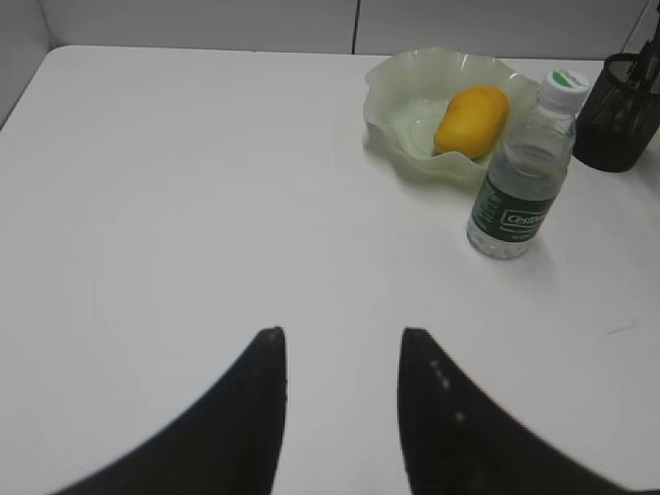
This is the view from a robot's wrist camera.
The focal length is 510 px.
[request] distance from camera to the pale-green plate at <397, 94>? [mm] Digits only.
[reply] 602
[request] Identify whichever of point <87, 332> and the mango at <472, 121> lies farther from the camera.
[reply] mango at <472, 121>
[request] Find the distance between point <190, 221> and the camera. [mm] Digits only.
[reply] 471
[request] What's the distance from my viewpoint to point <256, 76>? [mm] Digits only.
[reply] 646
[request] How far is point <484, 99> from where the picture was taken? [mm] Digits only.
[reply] 552
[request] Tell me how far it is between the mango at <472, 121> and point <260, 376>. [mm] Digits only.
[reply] 490
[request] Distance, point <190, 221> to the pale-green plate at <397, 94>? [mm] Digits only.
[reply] 291
